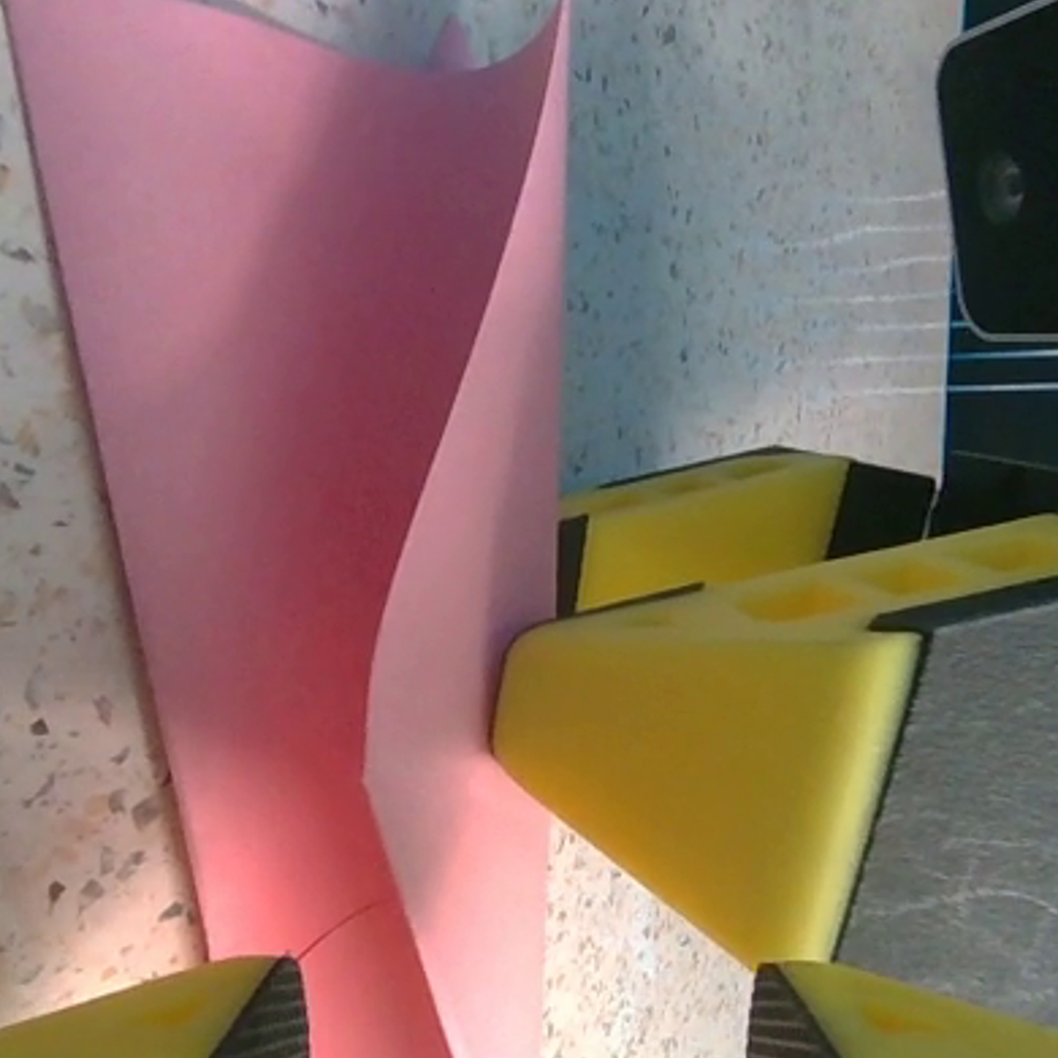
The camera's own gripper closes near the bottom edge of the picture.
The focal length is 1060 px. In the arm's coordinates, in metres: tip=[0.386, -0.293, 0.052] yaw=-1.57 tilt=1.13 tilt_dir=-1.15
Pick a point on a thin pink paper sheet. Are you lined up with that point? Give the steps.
Thin pink paper sheet: pixel (310, 237)
Going straight down, the gripper lands at: (200, 929)
Error right in the picture: about 0.016 m
Error up in the picture: about 0.074 m
Picture right, in the arm's axes = (cos(yaw), sin(yaw)) = (cos(-1.57), sin(-1.57)) = (0.001, -1.000)
Picture up, in the arm's axes = (-sin(yaw), cos(yaw)) = (1.000, 0.001)
Move = error right * picture right + error up * picture up = 0.016 * (0.001, -1.000) + 0.074 * (1.000, 0.001) = (0.074, -0.016) m
New position = tip + move = (0.386, -0.293) + (0.074, -0.016) = (0.460, -0.309) m
Distance to move = sqrt(0.074^2 + (-0.016)^2) = 0.076 m
Lined up (within 0.02 m)? 0.076 >= 0.02, so no
